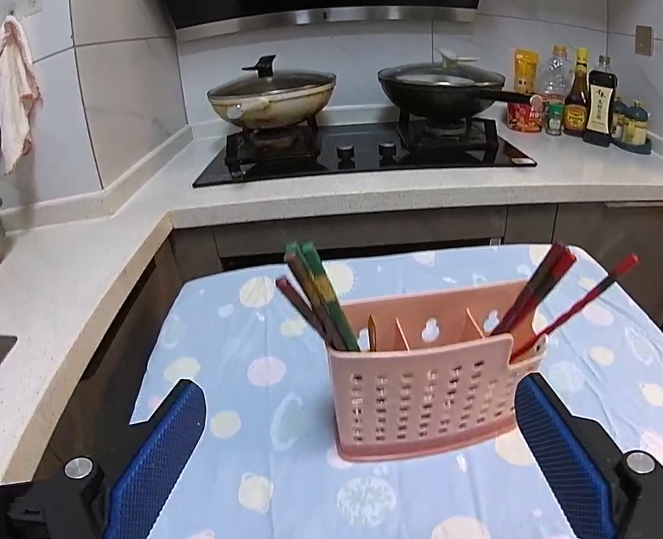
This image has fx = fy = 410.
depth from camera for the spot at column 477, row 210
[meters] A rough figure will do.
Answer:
0.77
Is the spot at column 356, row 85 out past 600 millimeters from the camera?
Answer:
yes
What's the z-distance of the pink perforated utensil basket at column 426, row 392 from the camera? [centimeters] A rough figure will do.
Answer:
31
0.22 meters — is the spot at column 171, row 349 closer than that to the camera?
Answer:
no
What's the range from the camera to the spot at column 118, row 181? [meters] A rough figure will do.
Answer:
0.79
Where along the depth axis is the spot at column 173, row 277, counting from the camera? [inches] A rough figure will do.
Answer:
31
